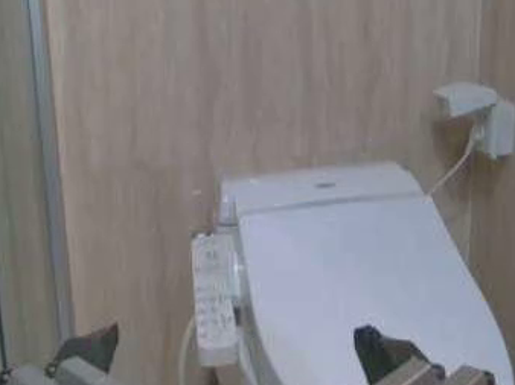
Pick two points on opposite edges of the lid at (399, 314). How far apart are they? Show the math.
Real size ≈ 36.6 cm
Endpoints: (257, 333), (486, 304)
Apparent size = √((486 − 257)² + (333 − 304)²) = 231 px
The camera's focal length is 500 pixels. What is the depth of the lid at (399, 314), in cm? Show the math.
Depth = focal length × real size / apparent size = 500 × 36.6 / 231 = 79.2 cm
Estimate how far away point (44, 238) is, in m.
1.189
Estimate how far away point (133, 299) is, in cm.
127.2
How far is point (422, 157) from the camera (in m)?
1.291
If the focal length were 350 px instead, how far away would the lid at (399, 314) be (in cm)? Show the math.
Depth = focal length × real size / apparent size = 350 × 36.6 / 231 = 55.5 cm
